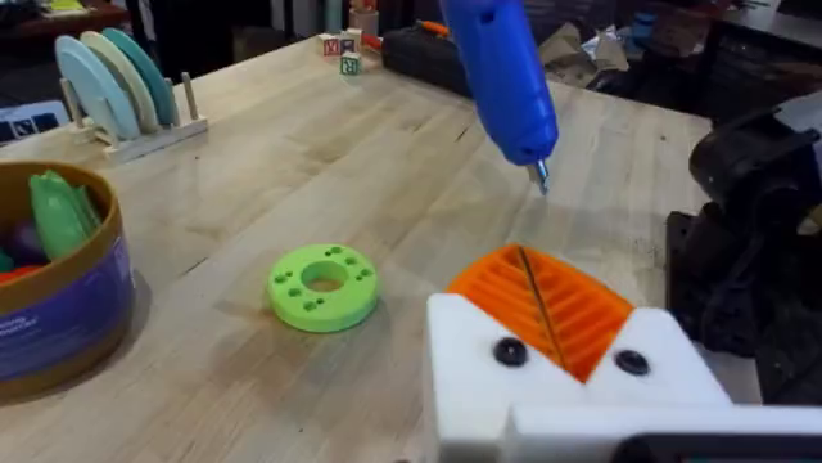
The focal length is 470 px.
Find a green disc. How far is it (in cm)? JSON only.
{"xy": [321, 284], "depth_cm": 39.3}
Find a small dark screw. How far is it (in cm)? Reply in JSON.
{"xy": [509, 349], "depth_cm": 11.3}
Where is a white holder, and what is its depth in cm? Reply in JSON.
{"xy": [93, 130], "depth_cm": 54.5}
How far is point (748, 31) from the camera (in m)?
1.38
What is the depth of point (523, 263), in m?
0.15
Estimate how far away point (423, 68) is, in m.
0.80
